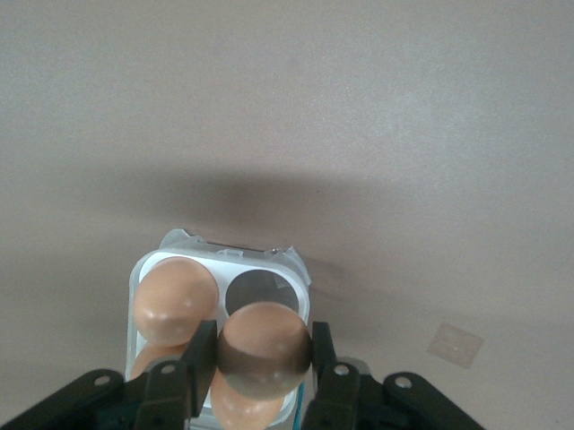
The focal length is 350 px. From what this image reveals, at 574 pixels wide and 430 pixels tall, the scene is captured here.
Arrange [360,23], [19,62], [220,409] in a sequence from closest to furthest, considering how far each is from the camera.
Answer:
[220,409]
[360,23]
[19,62]

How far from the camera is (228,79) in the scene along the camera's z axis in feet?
0.672

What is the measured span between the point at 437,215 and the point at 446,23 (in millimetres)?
107

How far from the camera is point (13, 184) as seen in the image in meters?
0.228

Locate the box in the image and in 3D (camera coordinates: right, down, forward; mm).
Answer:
(148, 265), at (-77, 27, 190)

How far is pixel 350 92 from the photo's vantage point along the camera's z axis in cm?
20.0

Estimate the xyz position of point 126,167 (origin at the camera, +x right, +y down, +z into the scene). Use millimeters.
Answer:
(-103, -31, 220)

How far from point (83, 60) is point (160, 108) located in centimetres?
5.5

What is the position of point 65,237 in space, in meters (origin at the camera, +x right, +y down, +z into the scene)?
(-0.150, 0.014, 0.232)

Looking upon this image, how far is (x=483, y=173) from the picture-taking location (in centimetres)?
20.1

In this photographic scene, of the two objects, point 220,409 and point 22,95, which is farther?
point 22,95

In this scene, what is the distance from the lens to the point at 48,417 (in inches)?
3.69

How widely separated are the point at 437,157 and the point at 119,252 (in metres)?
0.210

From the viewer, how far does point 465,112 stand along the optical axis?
19.7 cm

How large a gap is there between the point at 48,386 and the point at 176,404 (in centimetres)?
22.9

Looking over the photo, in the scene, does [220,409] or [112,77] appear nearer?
[220,409]

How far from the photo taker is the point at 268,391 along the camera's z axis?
0.442 ft

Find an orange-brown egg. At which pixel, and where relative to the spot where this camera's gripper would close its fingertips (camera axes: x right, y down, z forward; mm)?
(265, 349), offset (2, -8, -29)

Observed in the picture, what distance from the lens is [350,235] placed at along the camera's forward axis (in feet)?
0.703
